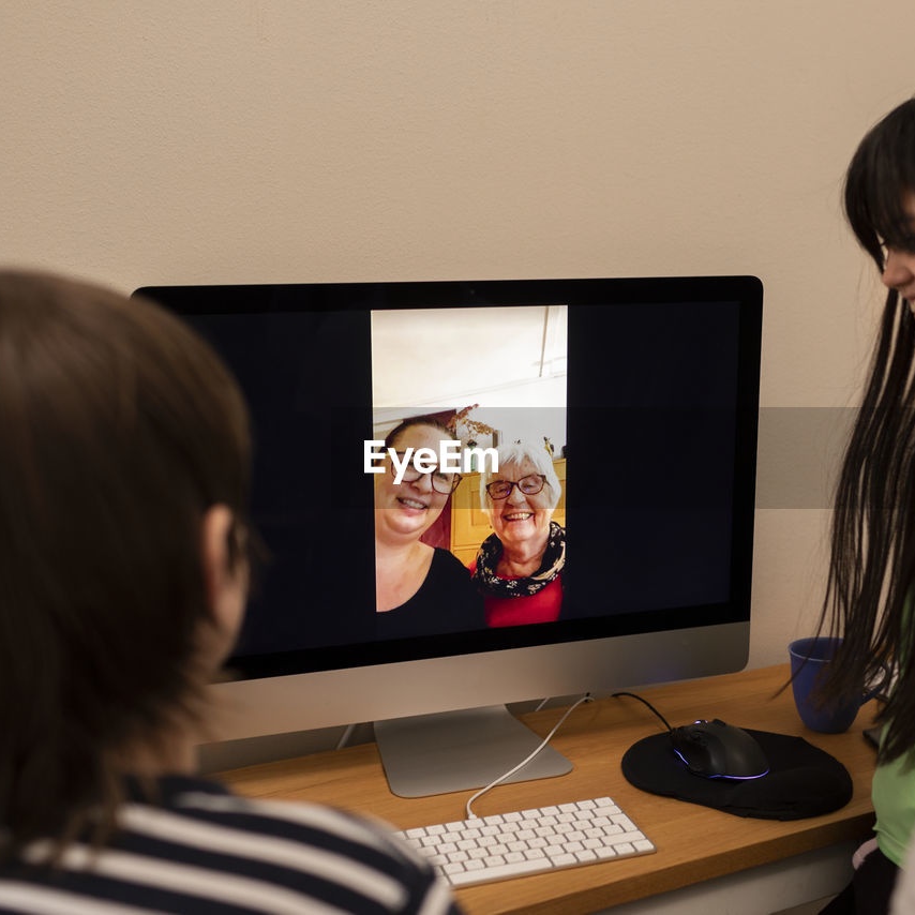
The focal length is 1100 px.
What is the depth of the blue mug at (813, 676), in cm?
150.5
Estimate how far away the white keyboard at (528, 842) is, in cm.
118.1
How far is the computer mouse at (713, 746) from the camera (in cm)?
135.0
